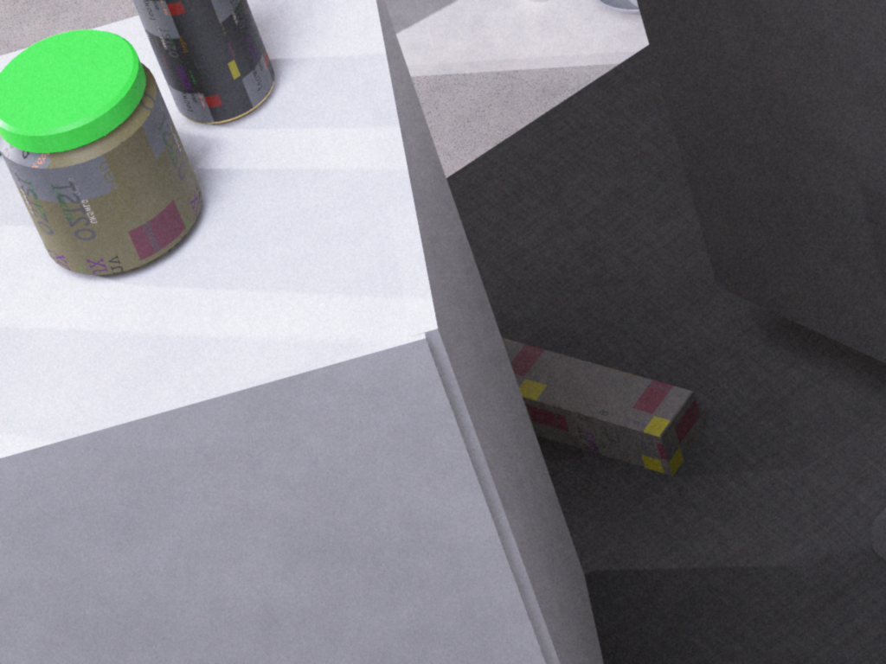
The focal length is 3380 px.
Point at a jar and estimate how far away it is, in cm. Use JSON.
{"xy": [95, 153], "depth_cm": 159.3}
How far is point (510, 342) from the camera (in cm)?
224.3
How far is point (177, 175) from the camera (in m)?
1.635
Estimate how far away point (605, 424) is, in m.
2.173
